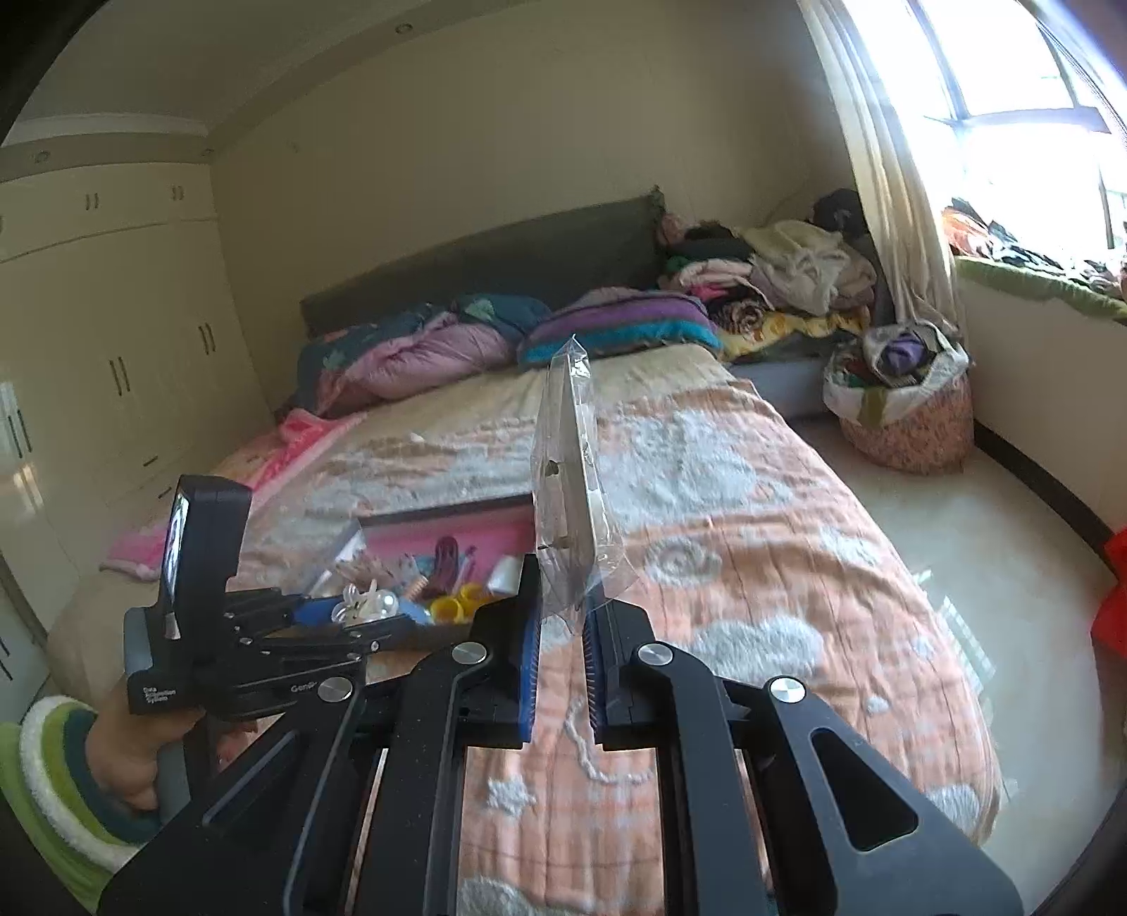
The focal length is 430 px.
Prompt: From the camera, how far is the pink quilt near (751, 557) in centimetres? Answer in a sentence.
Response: The distance between the lens and the pink quilt near (751, 557) is 37.9 cm.

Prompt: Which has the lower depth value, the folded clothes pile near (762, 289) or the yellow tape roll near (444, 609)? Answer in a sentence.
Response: Between the yellow tape roll near (444, 609) and the folded clothes pile near (762, 289), the nearer to the camera turns out to be the yellow tape roll.

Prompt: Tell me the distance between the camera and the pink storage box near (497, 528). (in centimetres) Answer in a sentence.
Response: The distance from the camera to the pink storage box near (497, 528) is 54.9 cm.

